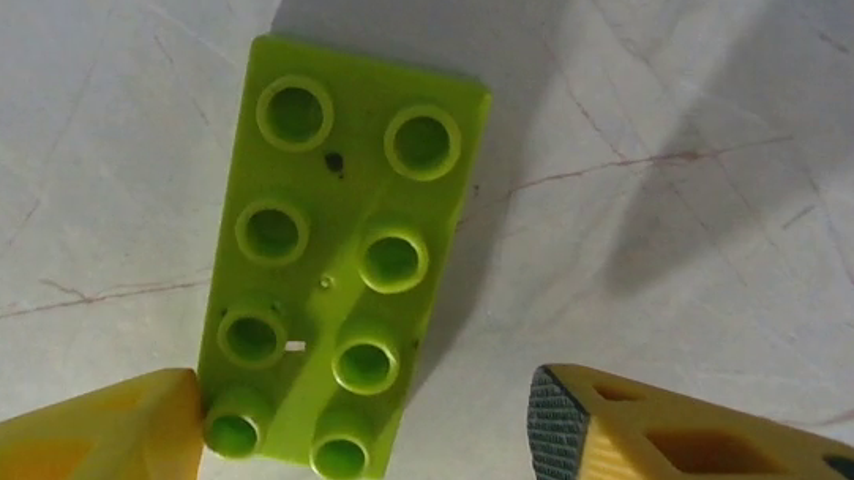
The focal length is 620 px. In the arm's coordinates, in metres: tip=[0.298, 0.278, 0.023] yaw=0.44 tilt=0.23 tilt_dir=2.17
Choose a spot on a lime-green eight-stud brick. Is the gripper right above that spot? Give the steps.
Lime-green eight-stud brick: pixel (340, 289)
Where the gripper would land: (367, 400)
Error right in the image ~ -0.003 m
Error up in the image ~ 0.019 m
Image right, in the arm's axes = (cos(yaw), sin(yaw)) = (cos(0.44), sin(0.44)) = (0.905, 0.426)
Image up, in the arm's axes = (-sin(yaw), cos(yaw)) = (-0.426, 0.905)
Move = error right * image right + error up * image up = -0.003 * (0.905, 0.426) + 0.019 * (-0.426, 0.905) = (-0.011, 0.016) m
Goal = tip + move = (0.298, 0.278) + (-0.011, 0.016) = (0.287, 0.294) m
Distance to move = sqrt((-0.011)**2 + 0.016**2) = 0.019 m
Lined up (within 0.02 m)? 0.019 < 0.02, so yes
